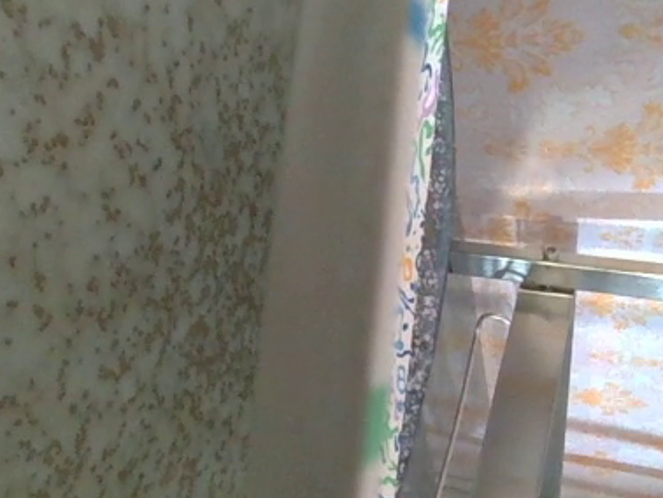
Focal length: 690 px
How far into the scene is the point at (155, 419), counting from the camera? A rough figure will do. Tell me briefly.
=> Maybe 14 cm.
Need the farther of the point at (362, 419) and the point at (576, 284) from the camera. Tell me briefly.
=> The point at (576, 284), by depth.
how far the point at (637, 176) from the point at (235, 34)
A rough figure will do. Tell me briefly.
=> About 28 cm.
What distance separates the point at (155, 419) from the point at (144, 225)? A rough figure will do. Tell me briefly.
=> The distance is about 4 cm.
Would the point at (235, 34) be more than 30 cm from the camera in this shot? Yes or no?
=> No.
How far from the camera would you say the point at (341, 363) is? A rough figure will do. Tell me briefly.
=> 7 cm or so.
